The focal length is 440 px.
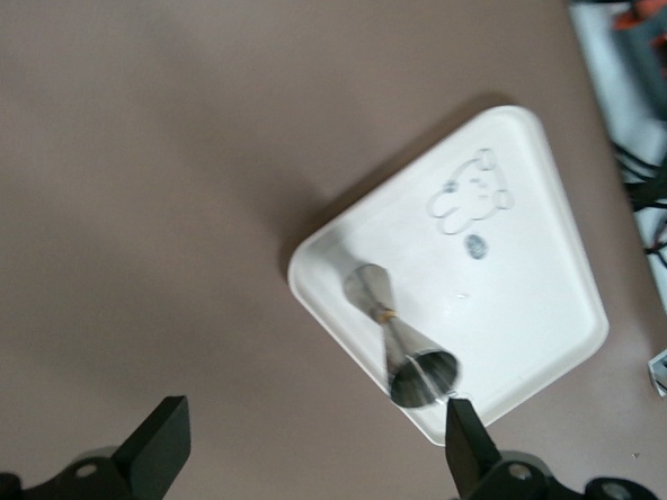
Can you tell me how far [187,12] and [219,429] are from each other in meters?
0.329

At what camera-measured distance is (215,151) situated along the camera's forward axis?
287 mm

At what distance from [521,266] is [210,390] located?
29.5 centimetres

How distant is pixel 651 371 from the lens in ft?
1.680

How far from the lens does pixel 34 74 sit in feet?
0.807

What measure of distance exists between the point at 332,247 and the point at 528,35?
0.669ft

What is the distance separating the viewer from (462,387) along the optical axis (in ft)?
1.456

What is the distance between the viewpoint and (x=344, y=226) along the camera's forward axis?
32.9cm

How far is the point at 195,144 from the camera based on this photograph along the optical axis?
28.2 cm

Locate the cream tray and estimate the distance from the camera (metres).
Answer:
(522, 305), 0.413 metres

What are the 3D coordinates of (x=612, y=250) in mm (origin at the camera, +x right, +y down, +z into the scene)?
(271, 1, 414)

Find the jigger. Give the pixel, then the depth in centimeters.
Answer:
(401, 347), 26.1 centimeters

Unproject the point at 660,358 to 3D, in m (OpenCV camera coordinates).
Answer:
(0.391, 0.130, 0.504)

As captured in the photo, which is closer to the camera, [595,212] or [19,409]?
[19,409]

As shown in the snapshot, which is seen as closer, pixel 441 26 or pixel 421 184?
pixel 441 26

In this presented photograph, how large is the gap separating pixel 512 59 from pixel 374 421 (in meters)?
0.347

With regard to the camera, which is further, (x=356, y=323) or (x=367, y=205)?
(x=356, y=323)

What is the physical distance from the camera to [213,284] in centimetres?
32.8

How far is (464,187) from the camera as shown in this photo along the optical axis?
1.117ft
